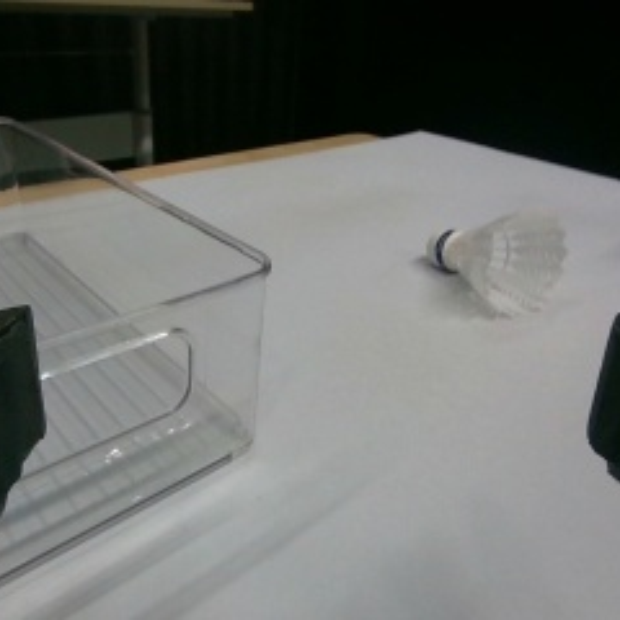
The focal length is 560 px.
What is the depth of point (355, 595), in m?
0.165
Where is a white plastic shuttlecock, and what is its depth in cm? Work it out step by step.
Pixel: (505, 254)
Opposite edges: (490, 222), (513, 312)
Size in pixels = √((513 − 490)² + (312 − 222)²) = 93 px
Physical size ≈ 5.5 cm
Depth = focal length × physical size ÷ size in pixels = 560 × 5.5 ÷ 93 = 33.1 cm
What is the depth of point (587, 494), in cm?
20.5
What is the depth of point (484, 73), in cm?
122.2
